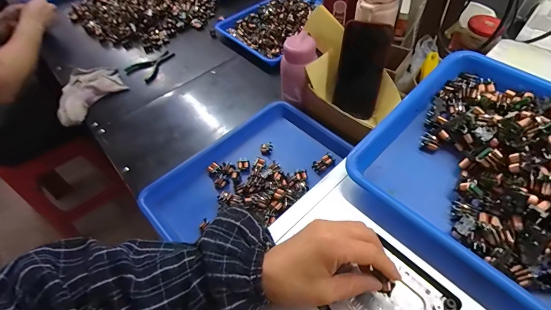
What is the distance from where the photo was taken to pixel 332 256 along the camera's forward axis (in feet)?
0.760

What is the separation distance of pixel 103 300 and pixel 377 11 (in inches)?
20.85

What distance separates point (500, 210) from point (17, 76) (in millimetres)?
937

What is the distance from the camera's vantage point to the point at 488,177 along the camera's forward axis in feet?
1.023

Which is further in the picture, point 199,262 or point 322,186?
point 322,186

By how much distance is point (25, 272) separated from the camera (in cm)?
23.2

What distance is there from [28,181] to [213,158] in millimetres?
802

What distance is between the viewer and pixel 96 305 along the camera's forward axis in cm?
24.3

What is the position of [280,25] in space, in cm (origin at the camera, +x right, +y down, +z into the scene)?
(1.3, -33.0, 77.0)

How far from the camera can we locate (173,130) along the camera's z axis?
0.607m

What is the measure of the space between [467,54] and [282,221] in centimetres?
32.3

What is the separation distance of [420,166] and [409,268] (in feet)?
0.410

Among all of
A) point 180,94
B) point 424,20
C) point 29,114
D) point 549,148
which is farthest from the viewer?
point 29,114

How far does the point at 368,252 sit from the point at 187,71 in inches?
26.02

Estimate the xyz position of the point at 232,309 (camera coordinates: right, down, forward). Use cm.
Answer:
(-3.3, 12.0, 23.3)

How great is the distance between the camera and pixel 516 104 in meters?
0.333

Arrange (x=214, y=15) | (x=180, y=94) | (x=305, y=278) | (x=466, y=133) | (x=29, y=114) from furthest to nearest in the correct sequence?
(x=214, y=15) → (x=29, y=114) → (x=180, y=94) → (x=466, y=133) → (x=305, y=278)

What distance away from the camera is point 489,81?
382 millimetres

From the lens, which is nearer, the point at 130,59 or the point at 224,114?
the point at 224,114

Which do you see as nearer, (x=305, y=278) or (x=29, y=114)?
(x=305, y=278)

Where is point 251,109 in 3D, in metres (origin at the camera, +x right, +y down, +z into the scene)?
(-0.054, -0.101, 0.664)

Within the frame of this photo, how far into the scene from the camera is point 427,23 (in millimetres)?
581

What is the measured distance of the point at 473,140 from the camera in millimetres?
331
